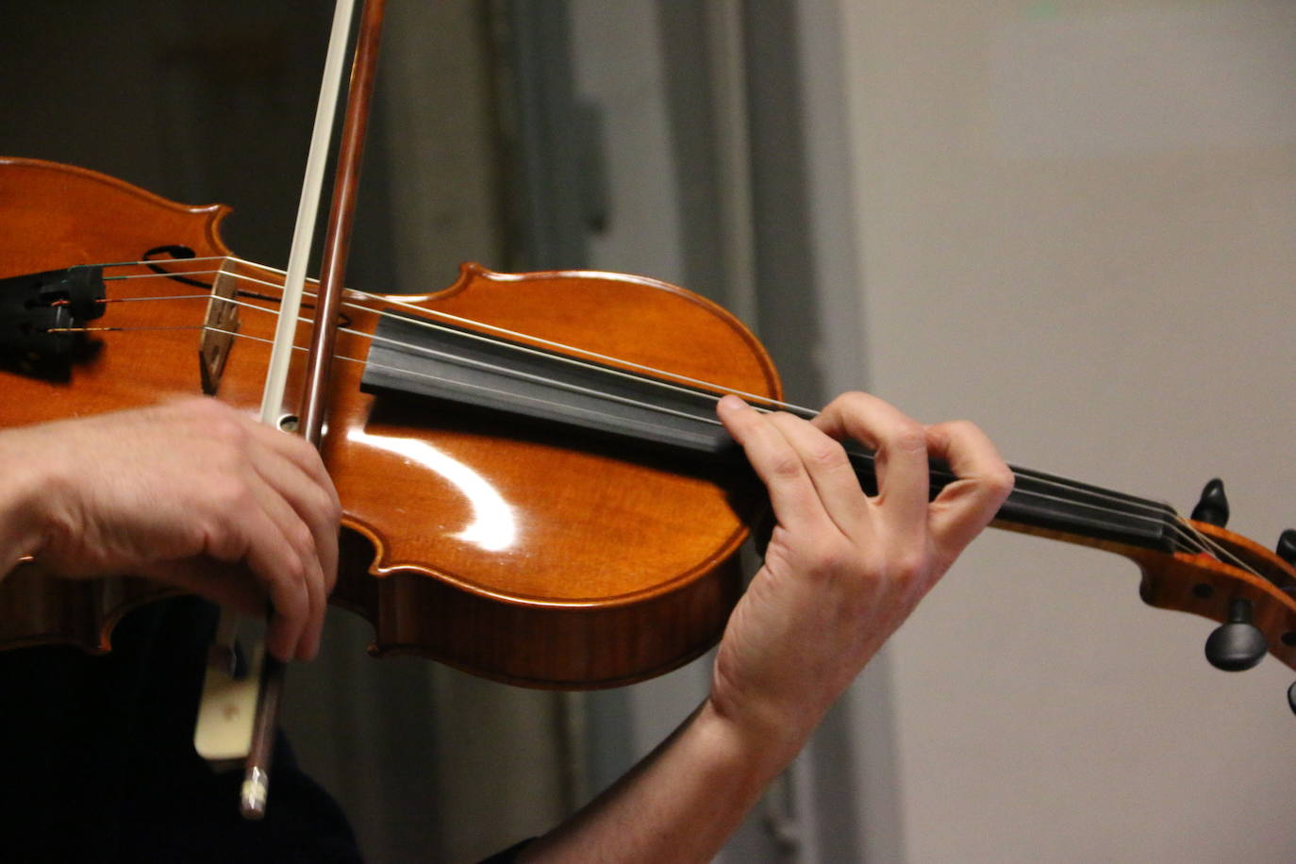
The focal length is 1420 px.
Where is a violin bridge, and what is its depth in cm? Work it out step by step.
Position in the image: (218, 330)
Endpoints: (208, 395), (228, 262)
Size in the image = √((228 - 208)² + (395 - 262)²) = 134 px
Physical size ≈ 4.4 cm
Depth = focal length · physical size / size in the image = 1420 · 4.4 / 134 = 46.6 cm
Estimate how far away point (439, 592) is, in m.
0.431
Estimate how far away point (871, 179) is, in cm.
67.8
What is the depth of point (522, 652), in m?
0.435
